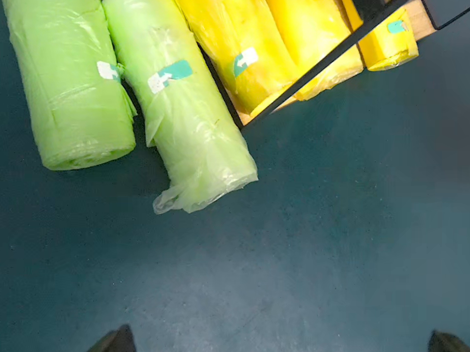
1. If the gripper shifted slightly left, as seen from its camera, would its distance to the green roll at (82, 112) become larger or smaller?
smaller
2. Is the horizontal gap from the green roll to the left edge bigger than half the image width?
no
